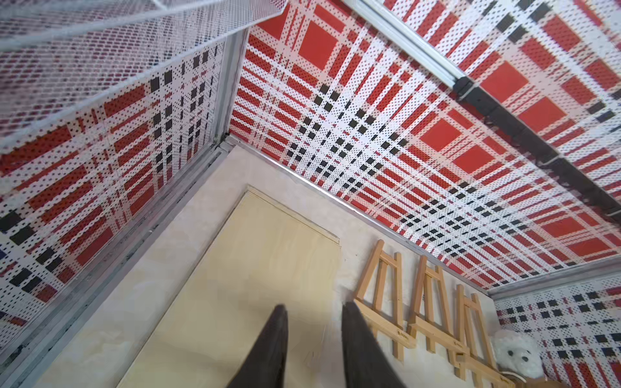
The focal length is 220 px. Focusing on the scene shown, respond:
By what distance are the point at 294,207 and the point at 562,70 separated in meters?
0.63

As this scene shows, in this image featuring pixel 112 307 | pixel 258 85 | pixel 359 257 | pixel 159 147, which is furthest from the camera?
pixel 359 257

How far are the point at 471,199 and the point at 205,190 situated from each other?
75.8cm

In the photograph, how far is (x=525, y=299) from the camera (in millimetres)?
818

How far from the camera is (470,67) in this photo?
43.6cm

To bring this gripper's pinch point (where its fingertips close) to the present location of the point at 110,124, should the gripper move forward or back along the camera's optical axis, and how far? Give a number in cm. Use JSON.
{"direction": "forward", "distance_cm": 20.9}

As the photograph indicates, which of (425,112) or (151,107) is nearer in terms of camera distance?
(151,107)

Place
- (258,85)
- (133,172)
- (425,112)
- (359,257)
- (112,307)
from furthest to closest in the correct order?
(359,257) → (258,85) → (425,112) → (133,172) → (112,307)

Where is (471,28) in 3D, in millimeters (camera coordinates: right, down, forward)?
(288, -279, 398)

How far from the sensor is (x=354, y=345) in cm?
7.0

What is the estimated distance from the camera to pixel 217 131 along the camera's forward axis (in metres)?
0.65

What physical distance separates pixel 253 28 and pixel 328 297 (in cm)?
61.5

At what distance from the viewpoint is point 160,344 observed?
0.36 m

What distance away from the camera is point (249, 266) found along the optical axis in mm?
491

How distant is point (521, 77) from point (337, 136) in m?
0.40

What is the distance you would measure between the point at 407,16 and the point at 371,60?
0.303 feet

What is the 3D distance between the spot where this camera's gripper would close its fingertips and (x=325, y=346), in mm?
475

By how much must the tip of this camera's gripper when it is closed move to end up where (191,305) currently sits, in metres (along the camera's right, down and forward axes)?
(-0.228, 0.148, 0.311)

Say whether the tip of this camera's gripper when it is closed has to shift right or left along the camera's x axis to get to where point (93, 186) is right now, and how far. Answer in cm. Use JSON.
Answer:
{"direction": "left", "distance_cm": 33.6}

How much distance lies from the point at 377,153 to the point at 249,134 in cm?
40.1

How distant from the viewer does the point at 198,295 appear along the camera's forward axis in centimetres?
41.9

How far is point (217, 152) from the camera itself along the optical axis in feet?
2.10

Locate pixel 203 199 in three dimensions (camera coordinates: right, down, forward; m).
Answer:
(-0.268, 0.016, 0.530)

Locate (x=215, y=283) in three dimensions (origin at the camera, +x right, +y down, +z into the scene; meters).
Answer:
(-0.200, 0.174, 0.443)

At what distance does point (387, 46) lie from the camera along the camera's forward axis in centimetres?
44.8

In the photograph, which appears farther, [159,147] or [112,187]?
[159,147]

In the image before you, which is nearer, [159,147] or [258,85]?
[159,147]
